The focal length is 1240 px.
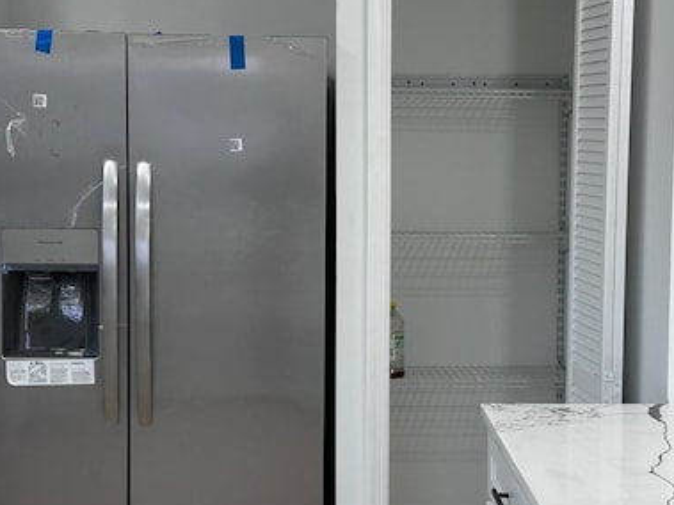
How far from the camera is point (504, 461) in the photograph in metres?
2.48

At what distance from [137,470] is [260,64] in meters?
1.11

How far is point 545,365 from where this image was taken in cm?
409

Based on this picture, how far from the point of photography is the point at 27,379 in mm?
3218

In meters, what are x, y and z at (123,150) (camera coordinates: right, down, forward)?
(-0.55, -0.26, 3.20)

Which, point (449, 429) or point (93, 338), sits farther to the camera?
point (449, 429)

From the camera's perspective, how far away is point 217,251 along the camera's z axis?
3.24 m

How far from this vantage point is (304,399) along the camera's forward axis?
3279 millimetres

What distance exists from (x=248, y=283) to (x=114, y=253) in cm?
35

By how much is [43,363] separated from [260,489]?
2.17ft

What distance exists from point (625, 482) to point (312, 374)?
126 centimetres

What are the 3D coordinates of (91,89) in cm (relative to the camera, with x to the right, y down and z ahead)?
(-63, -42, 319)

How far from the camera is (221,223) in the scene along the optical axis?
3235 mm

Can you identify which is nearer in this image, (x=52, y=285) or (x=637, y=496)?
(x=637, y=496)

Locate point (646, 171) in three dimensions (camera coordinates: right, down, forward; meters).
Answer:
(0.77, -0.20, 3.06)

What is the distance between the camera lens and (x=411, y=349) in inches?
161

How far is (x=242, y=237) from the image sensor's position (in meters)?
3.25

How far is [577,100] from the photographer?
3.38 meters

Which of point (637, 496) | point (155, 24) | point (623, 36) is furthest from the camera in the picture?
point (155, 24)

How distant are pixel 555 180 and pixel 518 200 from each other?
0.45 feet

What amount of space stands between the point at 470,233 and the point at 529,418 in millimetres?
1425

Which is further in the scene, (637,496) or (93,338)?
(93,338)

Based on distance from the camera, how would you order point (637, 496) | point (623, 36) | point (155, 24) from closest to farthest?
point (637, 496) < point (623, 36) < point (155, 24)
